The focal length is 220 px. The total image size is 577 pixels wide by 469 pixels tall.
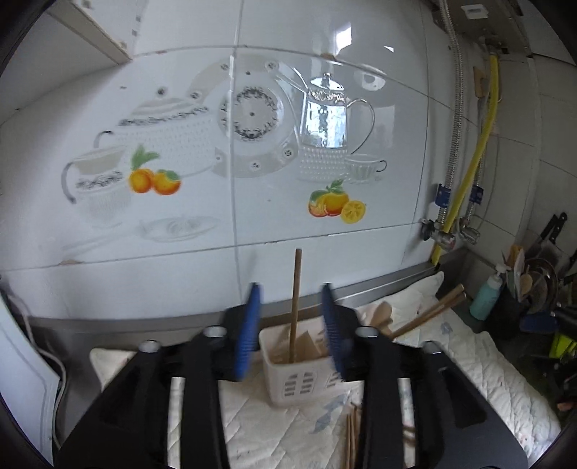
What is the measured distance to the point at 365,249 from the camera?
36.9cm

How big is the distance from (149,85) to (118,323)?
339mm

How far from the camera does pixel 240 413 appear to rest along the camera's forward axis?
24.8 cm

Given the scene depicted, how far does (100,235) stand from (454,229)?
688 mm

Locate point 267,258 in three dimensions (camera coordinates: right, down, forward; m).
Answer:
(-0.032, 0.034, 0.308)

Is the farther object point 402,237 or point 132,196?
point 402,237

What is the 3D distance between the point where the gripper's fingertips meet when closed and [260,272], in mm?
189

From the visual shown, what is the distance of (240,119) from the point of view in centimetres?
22.1

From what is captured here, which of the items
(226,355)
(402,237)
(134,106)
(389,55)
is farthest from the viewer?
(402,237)

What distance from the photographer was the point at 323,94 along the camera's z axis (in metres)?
0.239

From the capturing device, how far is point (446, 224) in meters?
0.424

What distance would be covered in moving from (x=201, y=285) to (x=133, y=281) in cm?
10.1

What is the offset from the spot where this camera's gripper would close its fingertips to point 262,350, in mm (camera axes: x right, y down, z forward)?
(-31, 97, 94)

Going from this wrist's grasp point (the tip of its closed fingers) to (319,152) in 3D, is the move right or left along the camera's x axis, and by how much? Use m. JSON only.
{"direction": "right", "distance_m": 0.037}

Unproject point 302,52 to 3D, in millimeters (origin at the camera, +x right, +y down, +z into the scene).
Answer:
(14, -221, 205)

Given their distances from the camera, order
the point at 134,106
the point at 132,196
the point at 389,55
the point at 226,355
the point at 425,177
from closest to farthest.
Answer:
the point at 226,355
the point at 134,106
the point at 132,196
the point at 389,55
the point at 425,177

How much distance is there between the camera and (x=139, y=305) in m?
0.264

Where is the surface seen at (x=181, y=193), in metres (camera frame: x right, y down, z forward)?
(-0.125, -0.046, 0.232)

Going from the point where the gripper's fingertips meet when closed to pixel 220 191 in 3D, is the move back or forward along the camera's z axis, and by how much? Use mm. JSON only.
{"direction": "forward", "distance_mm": 117}

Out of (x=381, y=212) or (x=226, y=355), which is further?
(x=381, y=212)

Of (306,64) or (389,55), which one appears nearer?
(306,64)

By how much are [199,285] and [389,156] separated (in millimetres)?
342

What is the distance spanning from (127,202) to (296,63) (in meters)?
0.261

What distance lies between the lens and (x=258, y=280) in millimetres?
319

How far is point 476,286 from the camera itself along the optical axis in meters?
0.477

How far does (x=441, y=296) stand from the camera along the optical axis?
1.666 feet

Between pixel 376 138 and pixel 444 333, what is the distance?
0.443m
